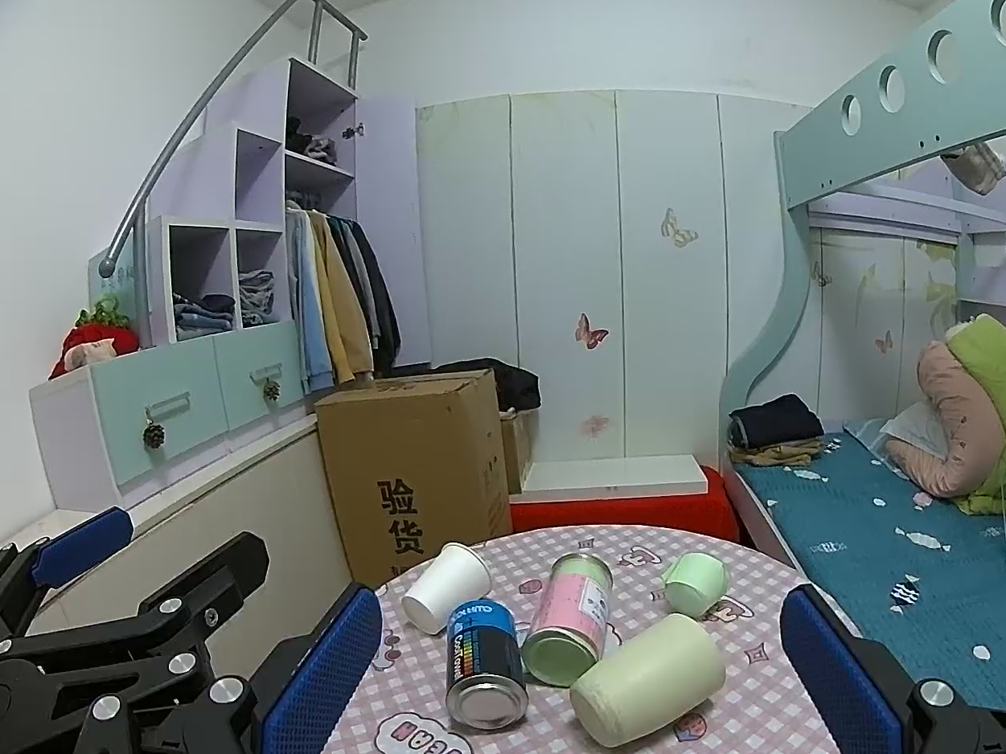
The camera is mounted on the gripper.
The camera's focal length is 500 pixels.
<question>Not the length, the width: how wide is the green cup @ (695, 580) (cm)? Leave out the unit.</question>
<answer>6.9</answer>
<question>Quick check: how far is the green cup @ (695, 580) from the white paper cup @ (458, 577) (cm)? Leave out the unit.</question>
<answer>24.7</answer>
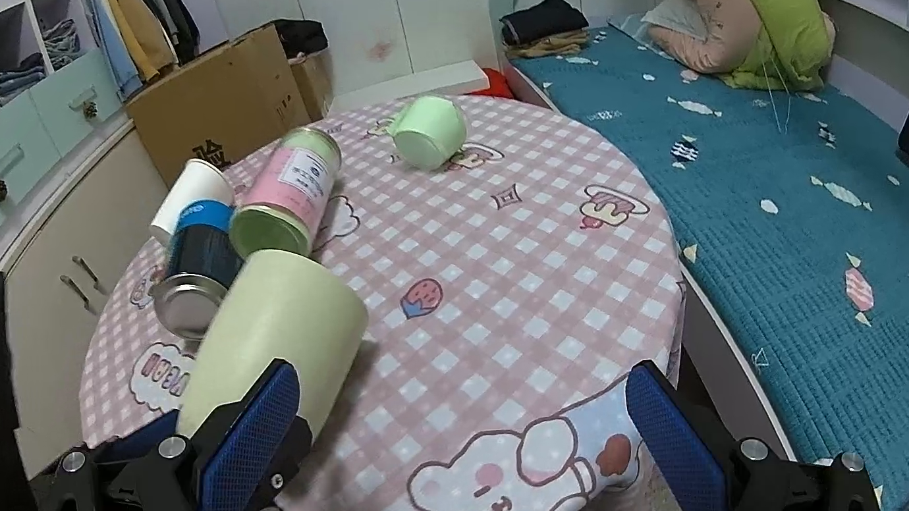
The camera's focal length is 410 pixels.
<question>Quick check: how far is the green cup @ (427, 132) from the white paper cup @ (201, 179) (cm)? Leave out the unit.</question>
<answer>24.4</answer>
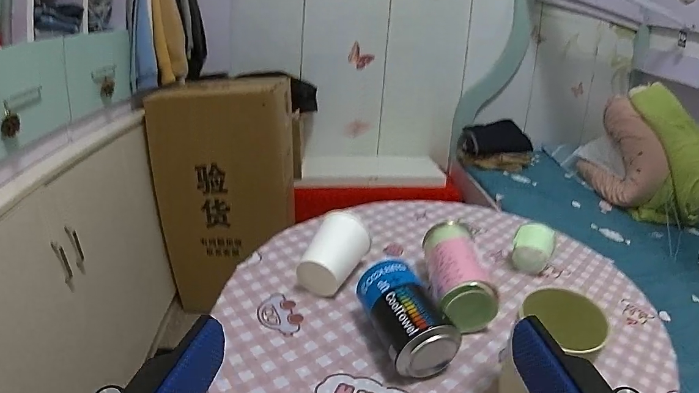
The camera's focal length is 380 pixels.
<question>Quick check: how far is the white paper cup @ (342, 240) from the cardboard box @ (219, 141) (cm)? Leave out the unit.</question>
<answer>78.1</answer>
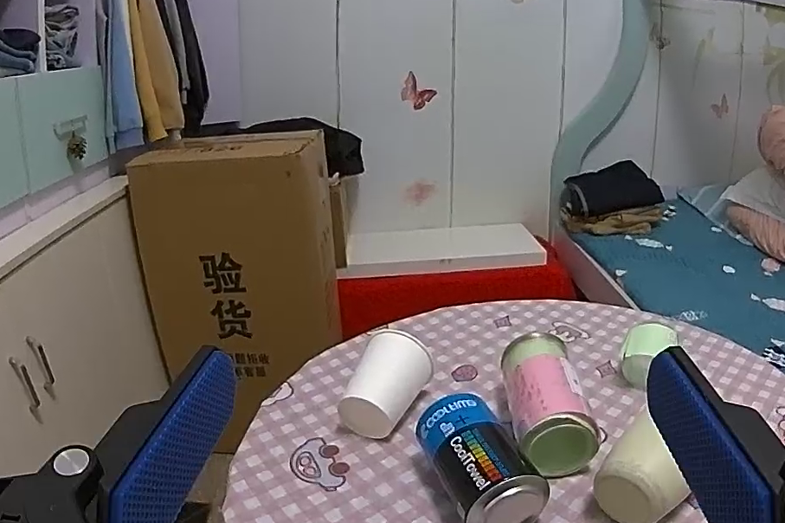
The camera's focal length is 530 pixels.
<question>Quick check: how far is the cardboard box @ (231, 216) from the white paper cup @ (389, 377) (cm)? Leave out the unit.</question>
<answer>78.5</answer>
